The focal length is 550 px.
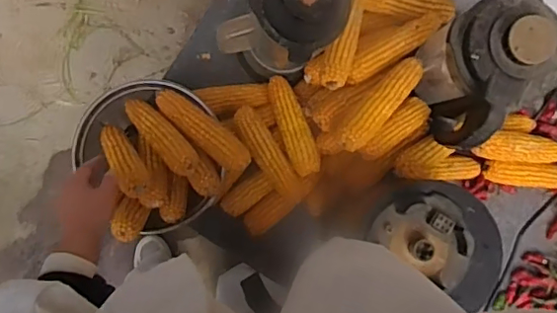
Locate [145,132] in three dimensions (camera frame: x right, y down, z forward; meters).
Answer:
(-0.199, -0.036, 0.808)

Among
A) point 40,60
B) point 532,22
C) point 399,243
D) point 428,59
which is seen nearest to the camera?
point 532,22

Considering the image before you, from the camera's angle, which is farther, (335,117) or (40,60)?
(40,60)

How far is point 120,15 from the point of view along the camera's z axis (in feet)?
4.64

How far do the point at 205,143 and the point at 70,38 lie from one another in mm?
789

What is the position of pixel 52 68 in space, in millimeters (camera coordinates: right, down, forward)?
(-582, -227, 1377)

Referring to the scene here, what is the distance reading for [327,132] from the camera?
0.84 m

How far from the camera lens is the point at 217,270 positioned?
136.9 cm

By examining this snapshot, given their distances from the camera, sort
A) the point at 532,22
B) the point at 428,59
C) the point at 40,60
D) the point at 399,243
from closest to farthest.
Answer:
the point at 532,22 → the point at 399,243 → the point at 428,59 → the point at 40,60

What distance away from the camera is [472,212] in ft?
2.63

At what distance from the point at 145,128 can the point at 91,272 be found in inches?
12.31

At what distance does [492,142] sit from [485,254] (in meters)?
0.21

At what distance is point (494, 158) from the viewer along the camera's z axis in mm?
925

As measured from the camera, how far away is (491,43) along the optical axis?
710 mm

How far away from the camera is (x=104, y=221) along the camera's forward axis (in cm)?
60.2

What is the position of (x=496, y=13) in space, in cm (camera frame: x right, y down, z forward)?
(26.6, -17.6, 71.4)

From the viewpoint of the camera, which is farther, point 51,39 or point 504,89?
point 51,39

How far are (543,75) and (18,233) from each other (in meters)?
1.21

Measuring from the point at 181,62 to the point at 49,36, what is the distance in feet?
2.09

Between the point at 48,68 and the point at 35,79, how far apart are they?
45 millimetres

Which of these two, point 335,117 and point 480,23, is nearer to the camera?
point 480,23

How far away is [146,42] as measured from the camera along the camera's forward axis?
4.643 feet

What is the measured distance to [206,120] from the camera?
2.637 ft
